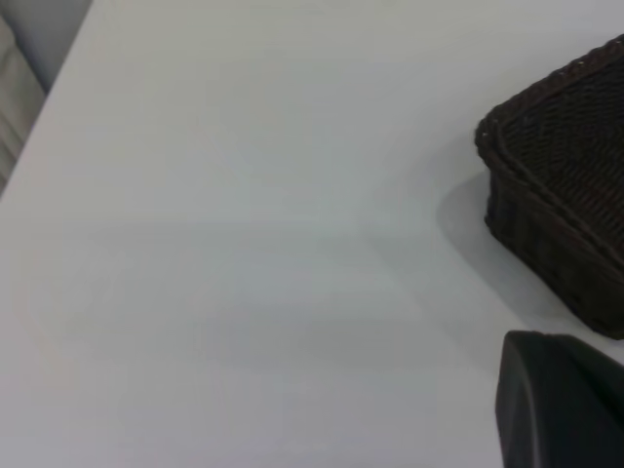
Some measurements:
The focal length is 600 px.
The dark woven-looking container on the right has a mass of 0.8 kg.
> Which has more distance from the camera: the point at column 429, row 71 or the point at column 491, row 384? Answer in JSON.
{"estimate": "point at column 429, row 71"}
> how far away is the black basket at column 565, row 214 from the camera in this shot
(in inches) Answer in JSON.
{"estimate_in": 14.9}
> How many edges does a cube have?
12 edges
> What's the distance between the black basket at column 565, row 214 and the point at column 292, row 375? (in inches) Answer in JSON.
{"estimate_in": 8.5}
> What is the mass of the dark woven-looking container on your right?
0.8 kg
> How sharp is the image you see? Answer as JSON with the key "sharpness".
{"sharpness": "somewhat soft and blurry"}
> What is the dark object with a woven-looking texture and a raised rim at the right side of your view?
It looks like a dark woven basket or tray.
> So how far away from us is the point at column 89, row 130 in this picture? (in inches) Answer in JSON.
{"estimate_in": 22.1}
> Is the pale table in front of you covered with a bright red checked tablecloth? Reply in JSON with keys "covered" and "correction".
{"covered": false, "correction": "The table surface is plain and pale, with no red checked tablecloth."}
